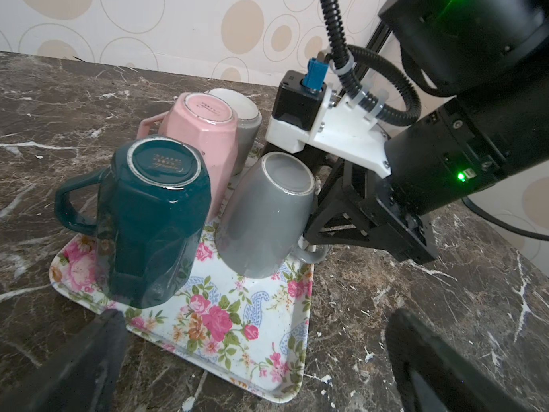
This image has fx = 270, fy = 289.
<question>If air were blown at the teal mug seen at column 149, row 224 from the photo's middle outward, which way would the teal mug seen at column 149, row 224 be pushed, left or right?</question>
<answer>left</answer>
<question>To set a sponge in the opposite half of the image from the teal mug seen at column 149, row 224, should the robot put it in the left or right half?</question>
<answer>right</answer>
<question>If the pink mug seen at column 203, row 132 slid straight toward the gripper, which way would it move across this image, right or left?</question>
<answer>right</answer>
